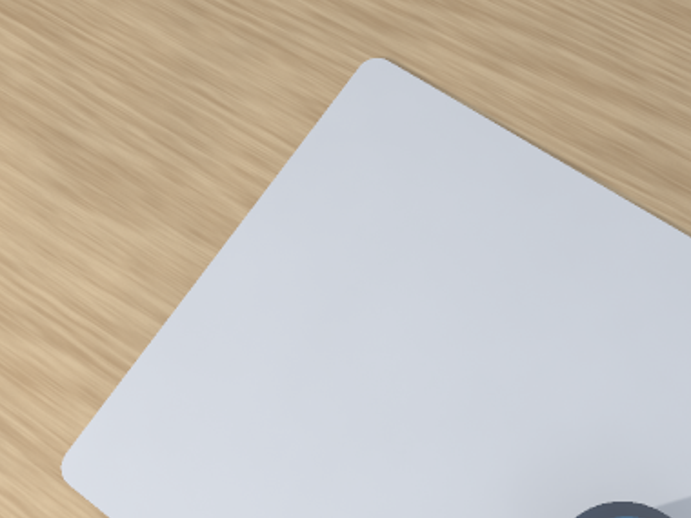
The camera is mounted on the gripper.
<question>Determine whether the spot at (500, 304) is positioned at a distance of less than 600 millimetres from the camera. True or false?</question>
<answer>true</answer>
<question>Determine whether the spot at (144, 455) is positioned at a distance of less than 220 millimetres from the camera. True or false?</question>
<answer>false</answer>
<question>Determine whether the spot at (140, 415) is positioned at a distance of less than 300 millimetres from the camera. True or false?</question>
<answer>false</answer>
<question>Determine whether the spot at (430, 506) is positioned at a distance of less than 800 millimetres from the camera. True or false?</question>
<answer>true</answer>
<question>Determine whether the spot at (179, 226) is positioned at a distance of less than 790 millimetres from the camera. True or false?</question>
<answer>true</answer>
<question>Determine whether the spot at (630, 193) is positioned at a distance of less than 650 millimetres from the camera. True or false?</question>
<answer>true</answer>
